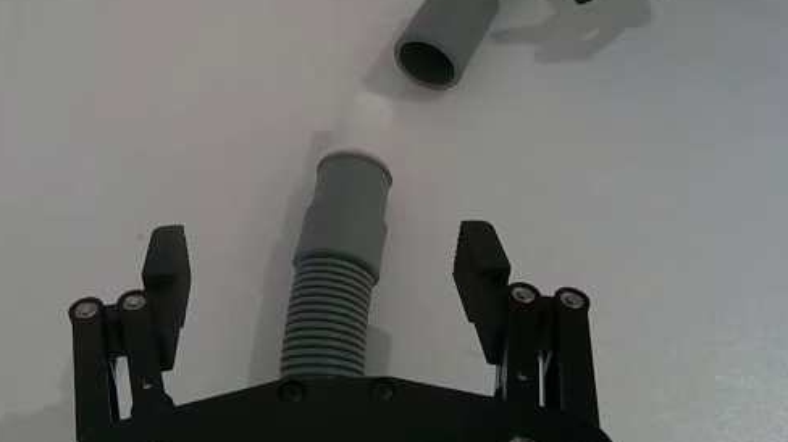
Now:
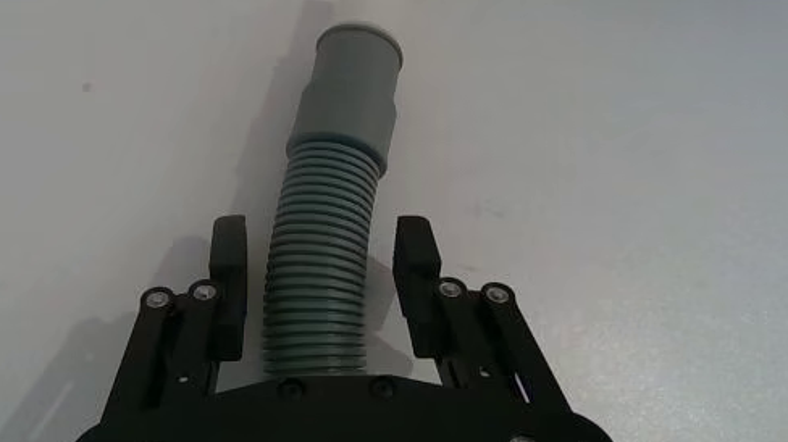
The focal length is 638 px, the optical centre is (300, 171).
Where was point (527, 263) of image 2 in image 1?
hidden
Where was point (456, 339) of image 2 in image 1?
on the gripper
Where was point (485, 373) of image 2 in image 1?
on the gripper
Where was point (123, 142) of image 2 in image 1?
hidden
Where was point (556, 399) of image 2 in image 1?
on the gripper
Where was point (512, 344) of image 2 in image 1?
on the gripper
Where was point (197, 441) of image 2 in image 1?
on the gripper
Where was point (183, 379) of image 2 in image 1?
on the gripper
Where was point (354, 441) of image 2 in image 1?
on the gripper
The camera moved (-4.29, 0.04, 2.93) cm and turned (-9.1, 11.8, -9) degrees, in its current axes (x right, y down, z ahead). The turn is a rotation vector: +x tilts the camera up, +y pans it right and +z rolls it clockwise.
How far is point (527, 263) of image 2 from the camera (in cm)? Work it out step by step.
Same point in image 1: hidden, so can't triangulate
Depth ≈ 18.8 cm
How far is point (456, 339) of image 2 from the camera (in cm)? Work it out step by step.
Same point in image 1: it moves with the camera, so can't triangulate
Depth ≈ 13.9 cm
